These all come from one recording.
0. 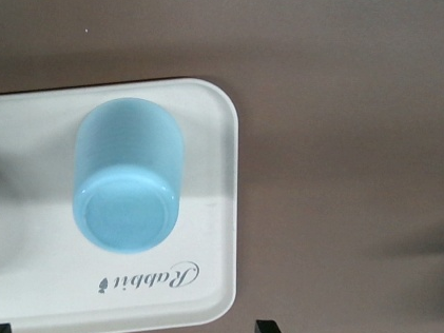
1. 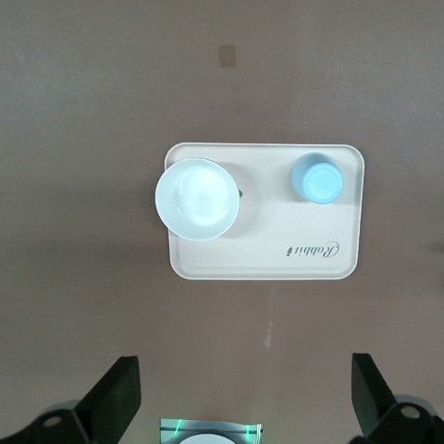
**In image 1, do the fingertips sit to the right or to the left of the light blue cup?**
Left.

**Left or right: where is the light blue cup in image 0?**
Left.

